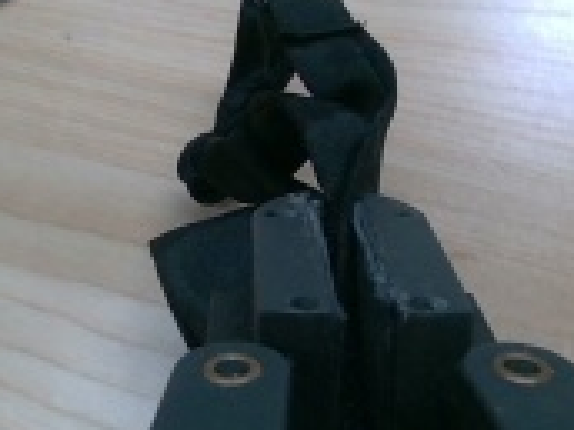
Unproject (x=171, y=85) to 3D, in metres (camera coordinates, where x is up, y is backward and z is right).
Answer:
(0.033, -0.183, -0.029)

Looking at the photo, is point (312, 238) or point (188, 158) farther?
point (188, 158)

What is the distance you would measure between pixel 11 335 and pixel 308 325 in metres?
0.089

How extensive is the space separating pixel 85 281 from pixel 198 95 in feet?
0.185

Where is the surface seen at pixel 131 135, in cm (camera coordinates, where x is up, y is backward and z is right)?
(1.9, -17.4, -3.7)

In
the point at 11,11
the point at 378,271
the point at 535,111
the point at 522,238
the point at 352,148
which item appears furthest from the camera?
the point at 11,11

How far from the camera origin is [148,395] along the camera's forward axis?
136mm

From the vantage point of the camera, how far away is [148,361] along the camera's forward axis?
140 mm

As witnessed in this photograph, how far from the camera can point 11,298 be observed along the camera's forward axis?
0.488ft

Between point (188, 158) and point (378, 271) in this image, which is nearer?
point (378, 271)

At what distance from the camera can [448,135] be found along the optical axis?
6.76 inches

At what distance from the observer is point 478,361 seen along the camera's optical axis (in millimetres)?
73

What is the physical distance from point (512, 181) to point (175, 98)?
0.272ft

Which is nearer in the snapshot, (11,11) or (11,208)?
(11,208)

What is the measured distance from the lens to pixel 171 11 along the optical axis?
19.9 centimetres

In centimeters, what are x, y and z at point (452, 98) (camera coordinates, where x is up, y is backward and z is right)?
(2.9, -17.8, 4.0)

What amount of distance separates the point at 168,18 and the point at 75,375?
10.3 cm

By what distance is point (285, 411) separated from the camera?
0.065 metres

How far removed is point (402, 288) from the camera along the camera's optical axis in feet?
0.261

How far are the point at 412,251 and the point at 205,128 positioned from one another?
0.096 metres

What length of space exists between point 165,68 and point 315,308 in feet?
0.405

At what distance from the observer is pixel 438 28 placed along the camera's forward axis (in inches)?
7.58

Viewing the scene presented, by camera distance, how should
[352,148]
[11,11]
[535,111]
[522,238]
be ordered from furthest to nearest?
[11,11] → [535,111] → [522,238] → [352,148]
